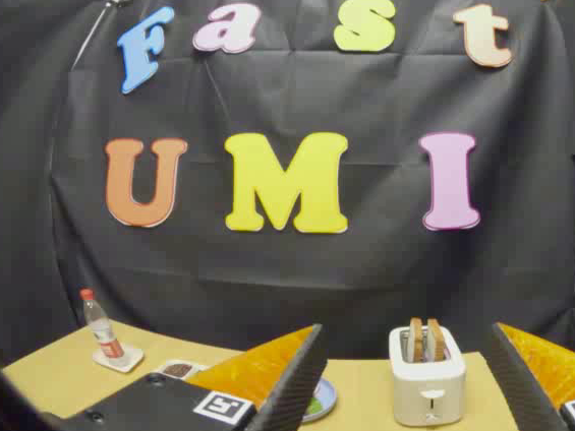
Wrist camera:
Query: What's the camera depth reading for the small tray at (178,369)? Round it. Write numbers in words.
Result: Sixty-seven centimetres.
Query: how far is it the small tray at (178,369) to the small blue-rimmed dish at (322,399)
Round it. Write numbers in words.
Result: Thirty-five centimetres.
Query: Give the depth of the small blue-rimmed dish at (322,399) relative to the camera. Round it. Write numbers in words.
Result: Fifty-seven centimetres.
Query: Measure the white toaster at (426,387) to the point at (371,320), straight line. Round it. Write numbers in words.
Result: Forty-four centimetres.
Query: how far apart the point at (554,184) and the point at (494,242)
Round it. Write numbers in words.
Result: Twenty-six centimetres.
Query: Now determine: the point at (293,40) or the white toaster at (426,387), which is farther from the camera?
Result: The point at (293,40).
